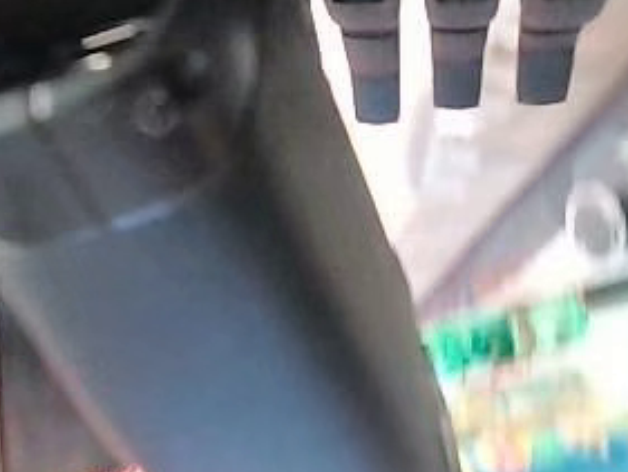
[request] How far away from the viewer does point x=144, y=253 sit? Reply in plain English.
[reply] It's 6.4 cm away.
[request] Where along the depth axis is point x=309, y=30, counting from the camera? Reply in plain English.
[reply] Roughly 7.7 cm.
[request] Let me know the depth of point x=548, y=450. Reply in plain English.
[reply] It's 52.4 cm away.
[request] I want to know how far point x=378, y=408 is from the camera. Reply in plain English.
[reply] It's 9.0 cm away.
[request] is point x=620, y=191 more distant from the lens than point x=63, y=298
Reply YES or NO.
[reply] YES
